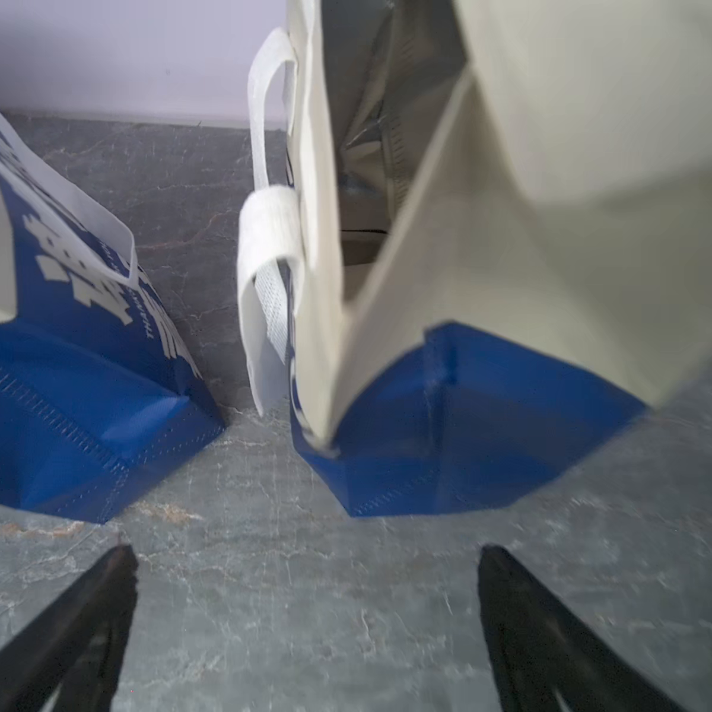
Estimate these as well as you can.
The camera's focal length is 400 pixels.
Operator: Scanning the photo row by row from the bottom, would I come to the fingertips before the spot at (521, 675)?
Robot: No.
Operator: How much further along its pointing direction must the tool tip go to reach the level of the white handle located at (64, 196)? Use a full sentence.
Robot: Ignoring sideways offset, the white handle located at (64, 196) is ahead of the fingertips along the approach axis by 18.8 centimetres.
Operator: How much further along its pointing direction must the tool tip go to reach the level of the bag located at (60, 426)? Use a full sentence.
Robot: Ignoring sideways offset, the bag located at (60, 426) is ahead of the fingertips along the approach axis by 11.1 centimetres.
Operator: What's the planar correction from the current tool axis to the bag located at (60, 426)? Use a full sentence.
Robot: Aligning the claw with the bag located at (60, 426) in the gripper's own frame takes 13.3 centimetres to the left and 4.4 centimetres down.
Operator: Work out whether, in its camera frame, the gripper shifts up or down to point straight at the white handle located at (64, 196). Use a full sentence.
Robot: In this camera frame, the fingers aim at the white handle located at (64, 196) once they move up.
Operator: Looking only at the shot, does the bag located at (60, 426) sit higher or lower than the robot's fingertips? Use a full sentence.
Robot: The bag located at (60, 426) is higher in the shot.
